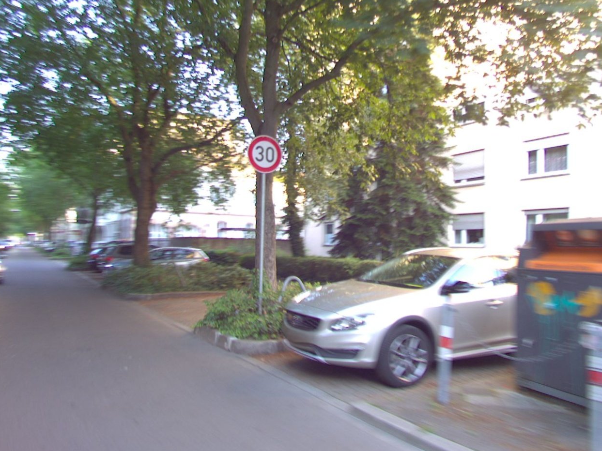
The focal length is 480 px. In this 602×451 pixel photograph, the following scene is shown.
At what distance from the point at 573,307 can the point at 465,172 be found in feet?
62.5

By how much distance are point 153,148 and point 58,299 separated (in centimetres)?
585

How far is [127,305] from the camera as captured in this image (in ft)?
43.0

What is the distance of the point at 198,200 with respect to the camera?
24.2 metres

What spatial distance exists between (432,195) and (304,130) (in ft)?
27.9

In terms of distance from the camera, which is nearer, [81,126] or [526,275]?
[526,275]

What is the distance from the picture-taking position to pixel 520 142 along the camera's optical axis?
20.0m

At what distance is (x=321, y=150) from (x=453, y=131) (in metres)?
3.29

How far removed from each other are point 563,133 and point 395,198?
675 centimetres

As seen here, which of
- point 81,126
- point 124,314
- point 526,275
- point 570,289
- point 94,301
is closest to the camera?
point 570,289

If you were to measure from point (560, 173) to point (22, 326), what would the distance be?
18368mm

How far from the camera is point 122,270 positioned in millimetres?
17849

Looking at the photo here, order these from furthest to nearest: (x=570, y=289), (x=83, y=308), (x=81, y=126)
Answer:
(x=81, y=126), (x=83, y=308), (x=570, y=289)

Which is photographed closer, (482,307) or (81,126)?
(482,307)

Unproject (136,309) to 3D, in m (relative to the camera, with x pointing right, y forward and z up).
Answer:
(-4.17, 12.22, -2.07)

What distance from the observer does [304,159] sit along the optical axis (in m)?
11.2

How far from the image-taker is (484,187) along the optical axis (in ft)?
70.4

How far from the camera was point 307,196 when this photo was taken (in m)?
14.3

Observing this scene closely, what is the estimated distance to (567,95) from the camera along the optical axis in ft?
18.4

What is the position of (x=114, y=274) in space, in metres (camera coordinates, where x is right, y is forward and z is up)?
(-6.45, 16.67, -1.65)

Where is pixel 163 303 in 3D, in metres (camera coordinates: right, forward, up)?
(-3.78, 13.24, -2.09)

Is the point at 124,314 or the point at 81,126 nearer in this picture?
the point at 124,314

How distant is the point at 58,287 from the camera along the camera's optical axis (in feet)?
60.2
